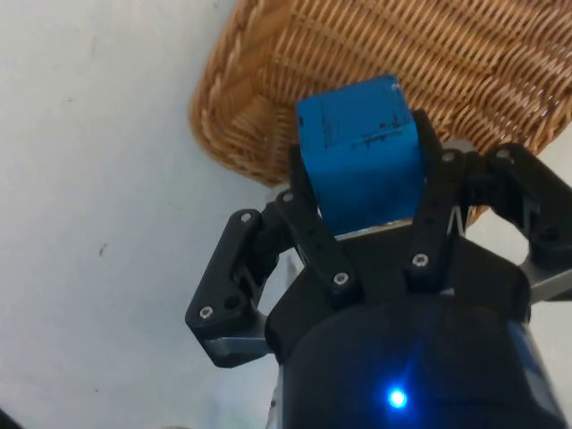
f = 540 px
Comparing point [184, 386] with point [308, 62], the nearer to the camera is point [308, 62].
Looking through the camera, point [14, 93] is about 35.9 cm away.
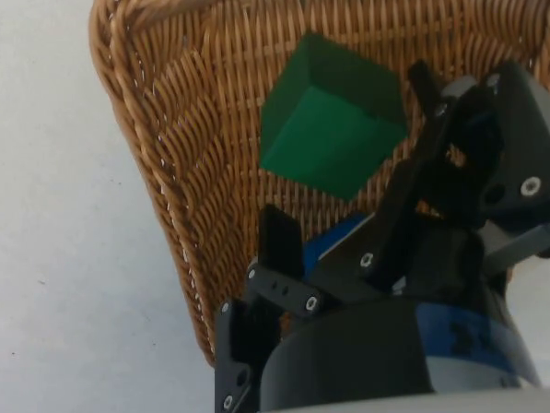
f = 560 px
Looking through the camera, point [413, 103] is about 29.5 cm away.
